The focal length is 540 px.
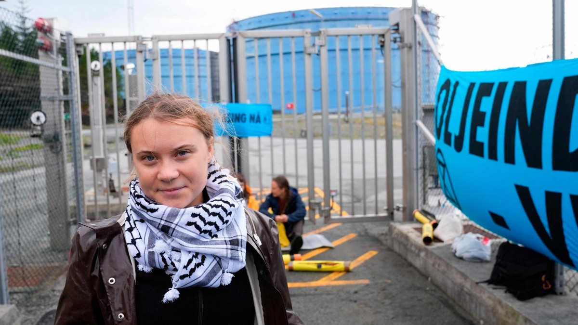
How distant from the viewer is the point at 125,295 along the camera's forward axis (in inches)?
63.2

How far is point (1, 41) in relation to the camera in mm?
4750

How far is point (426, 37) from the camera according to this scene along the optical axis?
6.04 m

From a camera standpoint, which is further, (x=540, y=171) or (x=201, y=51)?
(x=201, y=51)

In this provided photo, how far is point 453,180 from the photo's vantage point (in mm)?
4523

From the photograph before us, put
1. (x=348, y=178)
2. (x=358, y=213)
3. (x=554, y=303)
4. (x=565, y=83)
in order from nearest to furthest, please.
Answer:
(x=565, y=83)
(x=554, y=303)
(x=358, y=213)
(x=348, y=178)

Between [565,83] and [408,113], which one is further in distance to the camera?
[408,113]

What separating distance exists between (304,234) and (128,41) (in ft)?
11.5

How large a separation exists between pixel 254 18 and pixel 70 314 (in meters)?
20.4

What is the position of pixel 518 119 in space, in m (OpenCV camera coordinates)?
(1.48, -0.28, 3.46)

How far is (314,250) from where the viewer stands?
6.67 m

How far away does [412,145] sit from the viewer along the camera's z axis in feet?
22.9

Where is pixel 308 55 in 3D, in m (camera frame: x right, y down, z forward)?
(0.26, -1.41, 7.02)

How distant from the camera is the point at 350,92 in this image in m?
7.08

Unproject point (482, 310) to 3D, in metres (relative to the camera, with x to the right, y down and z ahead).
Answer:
(1.50, 1.15, 4.14)

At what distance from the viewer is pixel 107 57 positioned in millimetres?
7480

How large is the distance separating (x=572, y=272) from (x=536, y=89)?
2142 millimetres

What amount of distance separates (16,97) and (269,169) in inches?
492

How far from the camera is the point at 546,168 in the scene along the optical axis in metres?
3.20

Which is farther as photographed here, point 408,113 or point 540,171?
point 408,113

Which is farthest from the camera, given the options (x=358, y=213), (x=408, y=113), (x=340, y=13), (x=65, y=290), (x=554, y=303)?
(x=340, y=13)

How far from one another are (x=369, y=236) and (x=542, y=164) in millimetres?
4280

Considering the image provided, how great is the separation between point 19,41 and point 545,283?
16.8 ft
